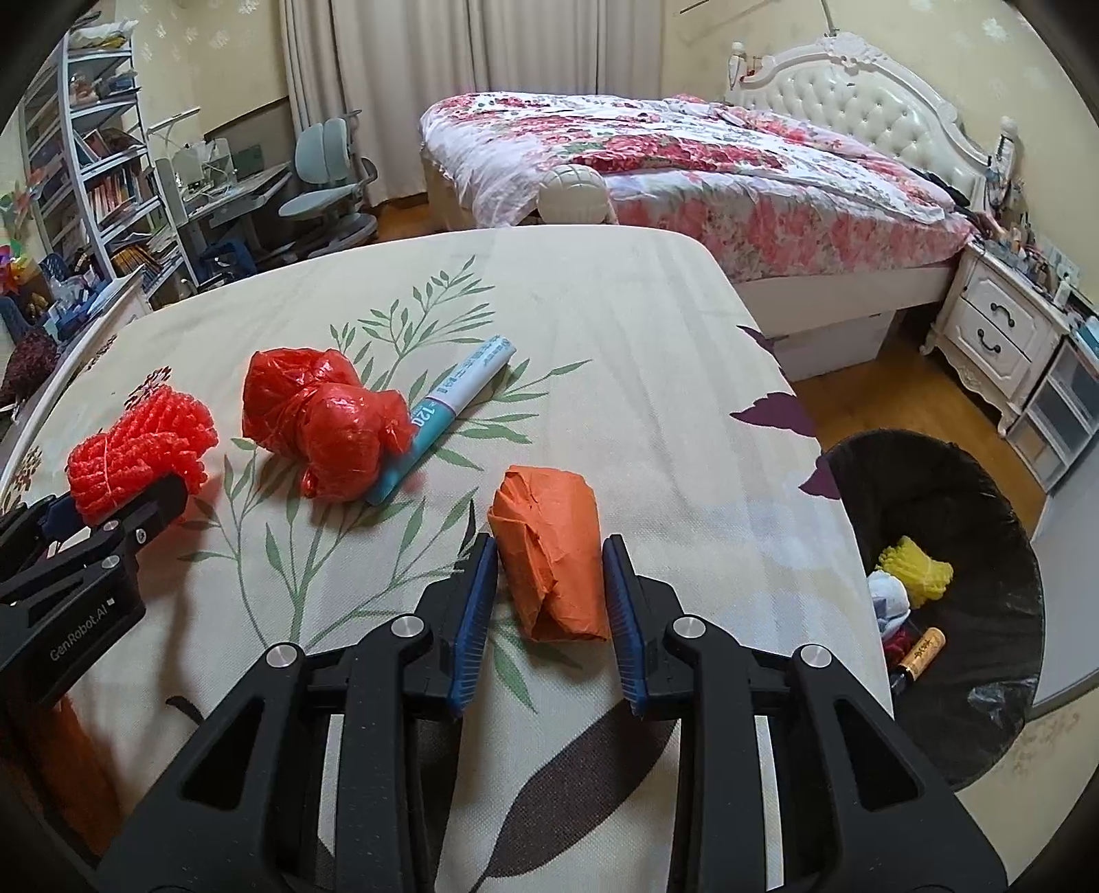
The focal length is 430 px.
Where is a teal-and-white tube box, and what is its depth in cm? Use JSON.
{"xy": [447, 406], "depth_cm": 16.7}
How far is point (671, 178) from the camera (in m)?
0.529
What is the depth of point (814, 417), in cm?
101.7
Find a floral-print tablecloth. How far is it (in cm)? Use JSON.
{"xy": [618, 330], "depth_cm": 21.6}
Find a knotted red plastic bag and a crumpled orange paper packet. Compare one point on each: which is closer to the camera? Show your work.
Knotted red plastic bag: pixel (322, 419), depth ≈ 13.1 cm
Crumpled orange paper packet: pixel (549, 549), depth ≈ 10.4 cm
Compare the depths: 10.4 < 13.1
Closer to the camera: crumpled orange paper packet
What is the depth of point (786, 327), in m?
0.849
